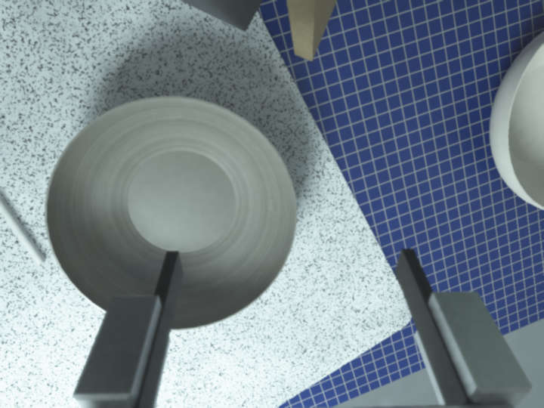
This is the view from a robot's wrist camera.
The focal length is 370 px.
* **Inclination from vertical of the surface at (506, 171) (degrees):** 5°
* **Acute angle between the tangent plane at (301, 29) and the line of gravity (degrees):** 0°
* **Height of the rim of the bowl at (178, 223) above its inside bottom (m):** 0.053 m
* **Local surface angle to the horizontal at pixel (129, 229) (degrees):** 29°
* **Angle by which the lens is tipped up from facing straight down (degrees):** 18°
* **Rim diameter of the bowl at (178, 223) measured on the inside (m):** 0.160 m
